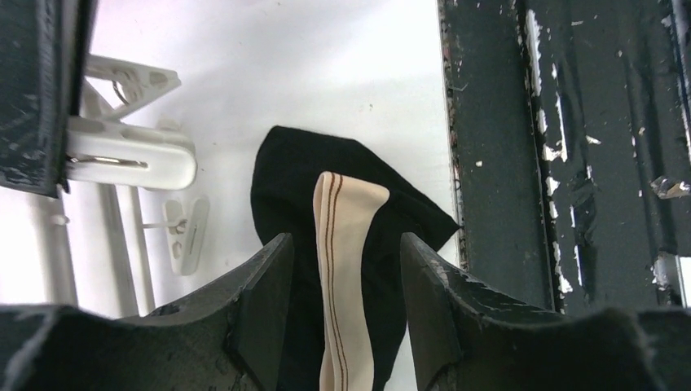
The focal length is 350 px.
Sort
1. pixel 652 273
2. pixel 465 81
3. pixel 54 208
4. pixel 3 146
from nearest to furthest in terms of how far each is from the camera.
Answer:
pixel 3 146
pixel 54 208
pixel 652 273
pixel 465 81

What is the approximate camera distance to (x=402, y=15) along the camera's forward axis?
0.701ft

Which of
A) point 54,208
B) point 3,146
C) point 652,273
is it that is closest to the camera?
point 3,146

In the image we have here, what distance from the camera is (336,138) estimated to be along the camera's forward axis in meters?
0.219

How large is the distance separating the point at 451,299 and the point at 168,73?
17.2 centimetres

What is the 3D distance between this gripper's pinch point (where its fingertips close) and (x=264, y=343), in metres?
0.061

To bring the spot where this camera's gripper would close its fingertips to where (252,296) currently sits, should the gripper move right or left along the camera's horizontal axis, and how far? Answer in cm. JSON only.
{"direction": "left", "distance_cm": 2.2}

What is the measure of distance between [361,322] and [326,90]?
14.3cm

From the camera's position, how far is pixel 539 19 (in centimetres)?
18.6

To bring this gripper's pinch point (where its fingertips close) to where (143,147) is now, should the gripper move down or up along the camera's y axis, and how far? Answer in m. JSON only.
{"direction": "up", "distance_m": 0.034}

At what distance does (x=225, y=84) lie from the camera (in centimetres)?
25.3

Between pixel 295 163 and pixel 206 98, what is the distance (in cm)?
9.4

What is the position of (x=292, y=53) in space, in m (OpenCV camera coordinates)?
(-0.039, -0.097, 0.237)

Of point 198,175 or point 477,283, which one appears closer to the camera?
point 477,283

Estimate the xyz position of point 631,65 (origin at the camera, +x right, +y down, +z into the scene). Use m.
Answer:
(0.136, -0.064, 0.169)

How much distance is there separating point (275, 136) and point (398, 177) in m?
0.088

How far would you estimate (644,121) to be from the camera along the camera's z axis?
16.6cm

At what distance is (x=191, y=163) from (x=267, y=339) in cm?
6.1

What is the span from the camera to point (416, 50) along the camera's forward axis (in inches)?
8.22

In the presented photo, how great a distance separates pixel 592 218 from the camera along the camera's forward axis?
6.69 inches

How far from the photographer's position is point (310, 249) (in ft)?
0.698

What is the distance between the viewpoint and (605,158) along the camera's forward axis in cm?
17.0

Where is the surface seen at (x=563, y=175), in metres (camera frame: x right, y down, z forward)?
(0.107, -0.011, 0.175)

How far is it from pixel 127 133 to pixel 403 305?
0.155 m

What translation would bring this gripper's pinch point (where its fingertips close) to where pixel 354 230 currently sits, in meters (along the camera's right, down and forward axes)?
(0.004, -0.001, 0.037)

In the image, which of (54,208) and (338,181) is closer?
(54,208)

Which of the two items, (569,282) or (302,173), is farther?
(302,173)
